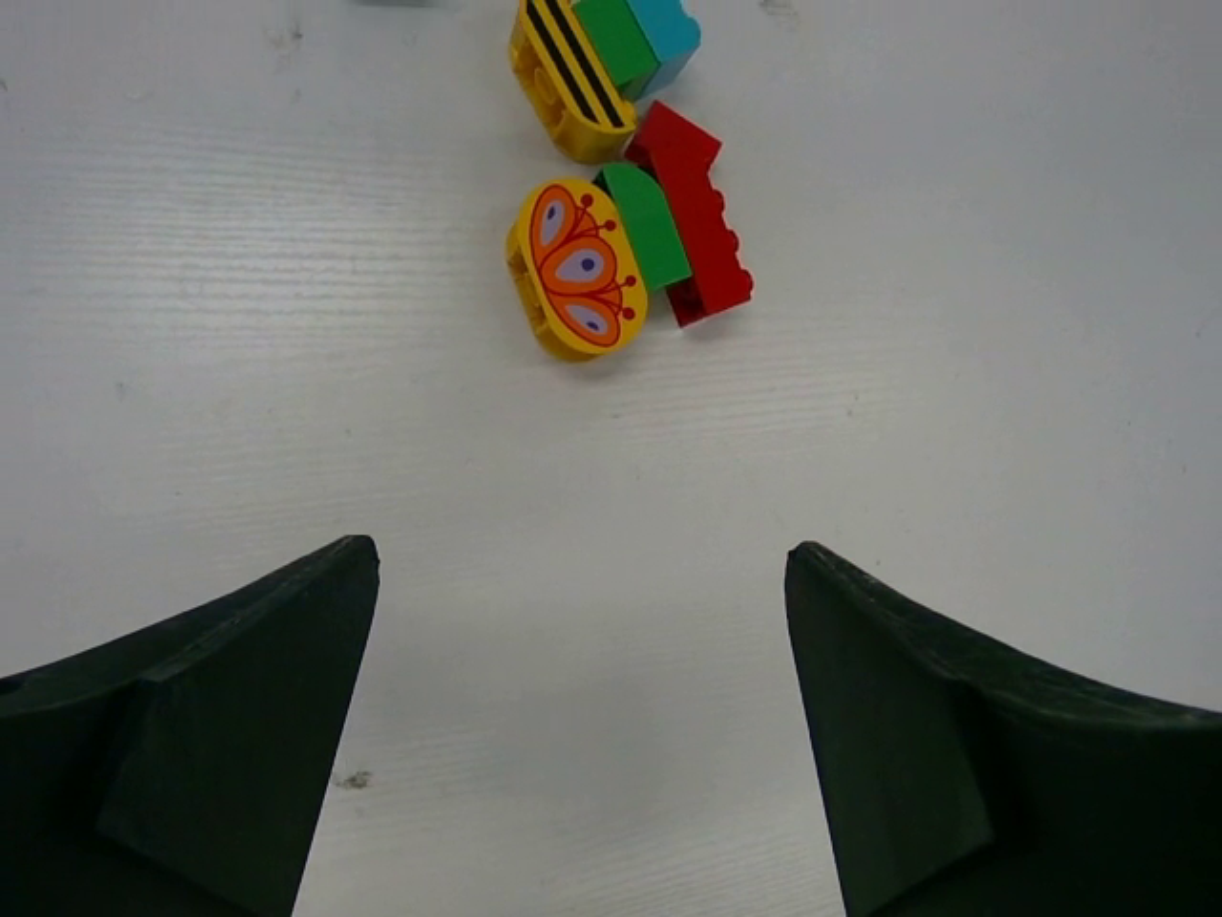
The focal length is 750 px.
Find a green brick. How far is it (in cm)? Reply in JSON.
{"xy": [648, 224], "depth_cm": 26.9}
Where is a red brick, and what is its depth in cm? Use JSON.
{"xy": [692, 209], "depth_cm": 27.4}
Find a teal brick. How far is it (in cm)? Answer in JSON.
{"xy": [669, 31], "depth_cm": 26.9}
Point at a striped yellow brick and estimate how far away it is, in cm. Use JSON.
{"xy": [568, 79], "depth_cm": 26.0}
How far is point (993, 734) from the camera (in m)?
0.069
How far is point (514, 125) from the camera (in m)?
0.287
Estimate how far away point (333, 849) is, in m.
0.277
